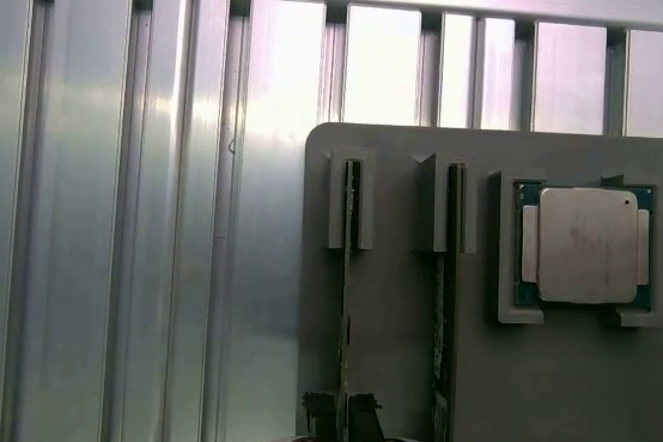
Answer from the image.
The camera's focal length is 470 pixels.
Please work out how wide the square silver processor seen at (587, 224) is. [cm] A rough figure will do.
roughly 4 cm
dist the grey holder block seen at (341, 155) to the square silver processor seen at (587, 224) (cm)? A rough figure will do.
About 9 cm apart.
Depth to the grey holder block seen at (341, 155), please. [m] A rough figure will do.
The camera is 0.17 m from the grey holder block seen at (341, 155).
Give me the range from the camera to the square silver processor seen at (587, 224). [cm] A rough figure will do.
Roughly 17 cm.
